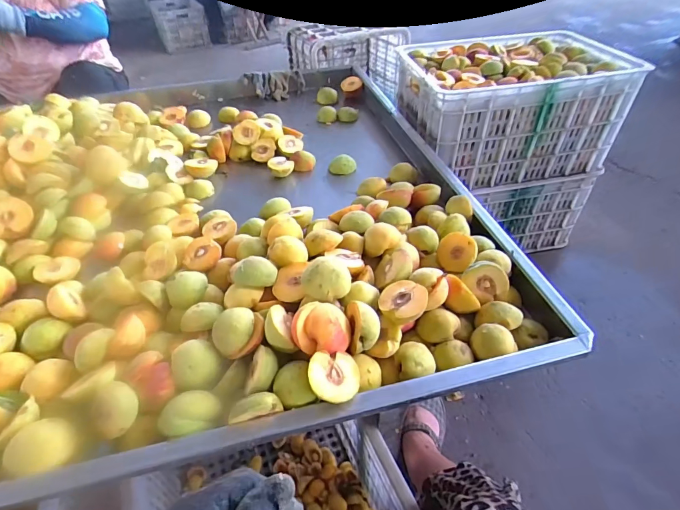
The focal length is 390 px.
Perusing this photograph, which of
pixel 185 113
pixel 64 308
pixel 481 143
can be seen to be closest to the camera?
pixel 64 308

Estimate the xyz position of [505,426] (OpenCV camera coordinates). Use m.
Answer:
(0.382, 0.396, 0.900)

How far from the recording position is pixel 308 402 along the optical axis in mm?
429

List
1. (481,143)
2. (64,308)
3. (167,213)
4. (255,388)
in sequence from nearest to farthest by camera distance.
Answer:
(255,388) < (64,308) < (167,213) < (481,143)

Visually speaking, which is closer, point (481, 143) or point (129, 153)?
point (129, 153)

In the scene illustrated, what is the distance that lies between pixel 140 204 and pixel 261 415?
518 mm

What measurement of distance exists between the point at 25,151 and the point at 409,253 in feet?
2.384

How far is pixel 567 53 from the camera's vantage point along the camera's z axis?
115.0 cm

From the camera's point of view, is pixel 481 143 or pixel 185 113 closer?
pixel 481 143

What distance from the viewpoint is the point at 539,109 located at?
97.4 cm

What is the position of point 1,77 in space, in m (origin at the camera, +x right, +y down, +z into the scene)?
(-1.171, -0.614, 1.348)

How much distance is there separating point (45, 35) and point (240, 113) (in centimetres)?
75.2

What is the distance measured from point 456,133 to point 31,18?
132.6cm

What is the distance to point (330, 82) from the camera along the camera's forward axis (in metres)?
1.335

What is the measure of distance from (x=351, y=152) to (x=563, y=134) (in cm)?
57.5

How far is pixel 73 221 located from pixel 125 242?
0.103 metres

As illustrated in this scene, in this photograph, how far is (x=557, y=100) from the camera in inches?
37.98

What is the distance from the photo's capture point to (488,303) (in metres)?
0.559

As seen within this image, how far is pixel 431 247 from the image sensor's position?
637 mm

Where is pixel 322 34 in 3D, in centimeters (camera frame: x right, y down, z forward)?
(-6.3, -78.8, 139.5)

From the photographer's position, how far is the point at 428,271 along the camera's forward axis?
1.738ft

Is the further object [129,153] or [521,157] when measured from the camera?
[521,157]

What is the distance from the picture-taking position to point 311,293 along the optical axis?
19.49 inches
